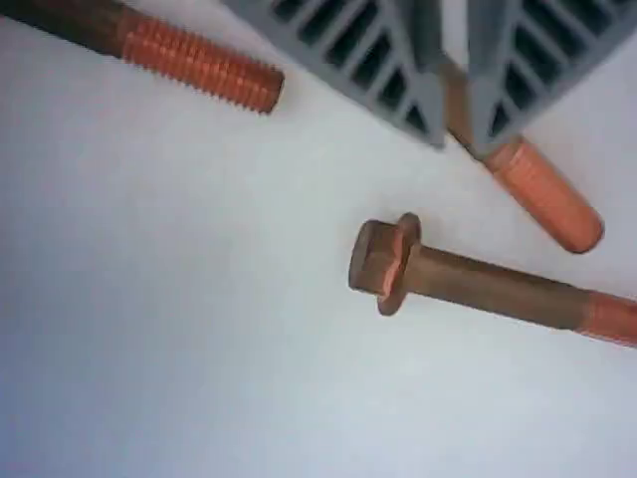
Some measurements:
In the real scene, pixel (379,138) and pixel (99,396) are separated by 14.5 cm, point to point.
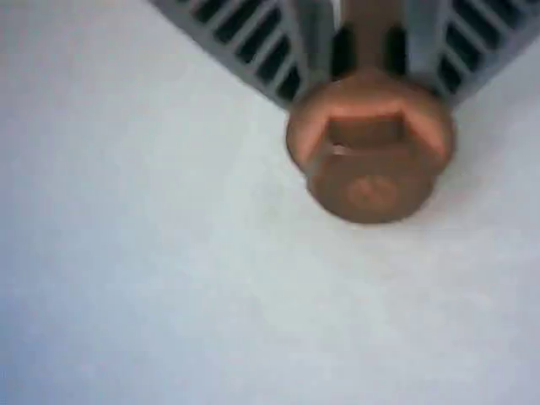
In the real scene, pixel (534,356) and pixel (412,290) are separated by 6.7 cm, point to point.
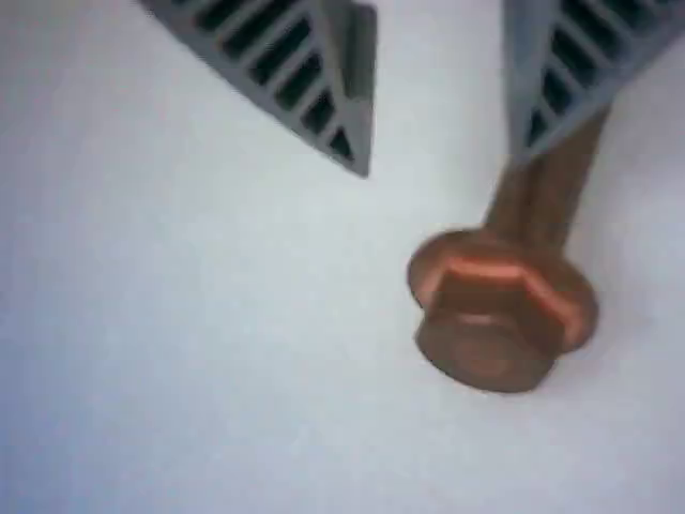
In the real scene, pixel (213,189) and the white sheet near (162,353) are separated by 5.8 cm, point to point.
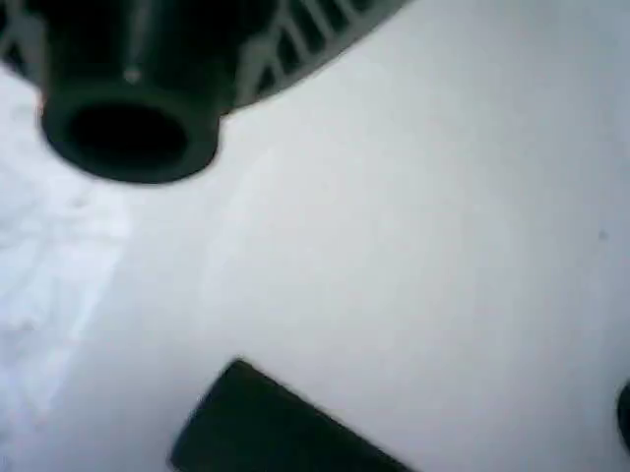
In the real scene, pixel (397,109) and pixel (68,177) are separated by 13.9 cm, point to point.
